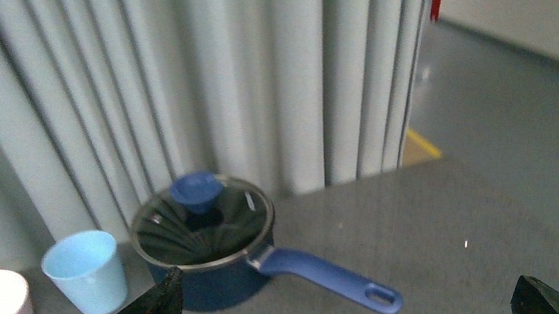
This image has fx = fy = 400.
lateral correction for the long handle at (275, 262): left: 1.9 inches
viewer distance to the long handle: 17.2 inches
